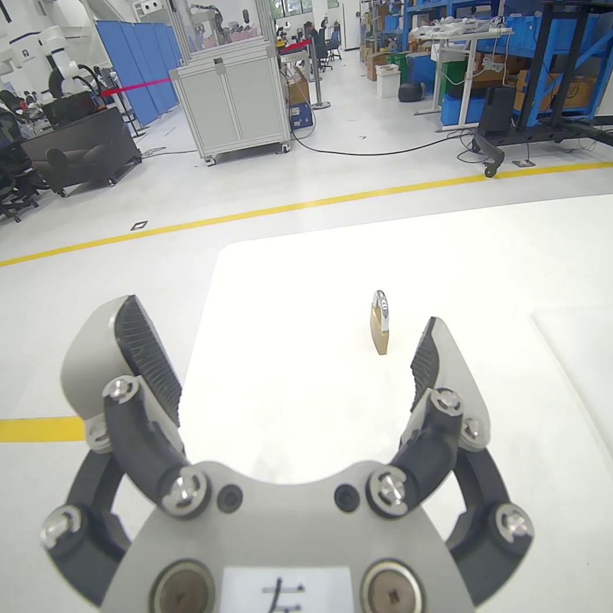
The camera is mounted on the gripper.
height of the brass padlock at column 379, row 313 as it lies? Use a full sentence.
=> The brass padlock at column 379, row 313 rises 6.0 cm from the table.
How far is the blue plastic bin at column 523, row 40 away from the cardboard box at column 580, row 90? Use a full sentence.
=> Measured point to point, the blue plastic bin at column 523, row 40 and the cardboard box at column 580, row 90 are 62.8 cm apart.
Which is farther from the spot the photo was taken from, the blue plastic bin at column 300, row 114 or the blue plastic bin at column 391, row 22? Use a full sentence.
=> Of the two, the blue plastic bin at column 300, row 114 and the blue plastic bin at column 391, row 22, the farther is the blue plastic bin at column 391, row 22.
